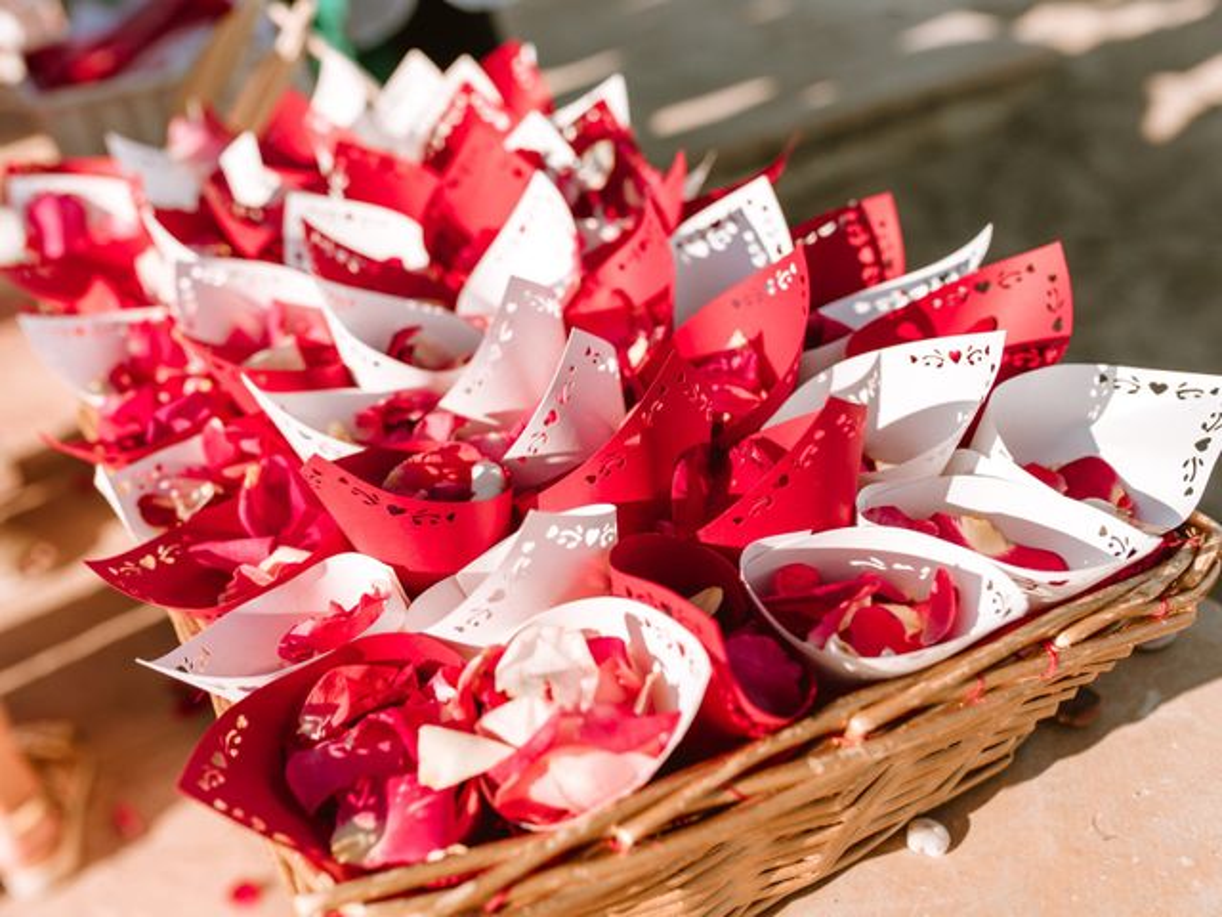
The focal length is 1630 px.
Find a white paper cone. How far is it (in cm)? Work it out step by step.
Location: (1026, 526)
Edge pixels: (865, 488), (1137, 560)
Size in pixels = sqrt((1137 - 865)^2 + (560 - 488)^2) = 281 px
True size: about 7.5 cm
Distance = focal length * true size / size in pixels = 1630 * 7.5 / 281 = 43.5 cm
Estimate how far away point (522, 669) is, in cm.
41.1
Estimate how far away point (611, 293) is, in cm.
52.3
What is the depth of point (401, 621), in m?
0.44
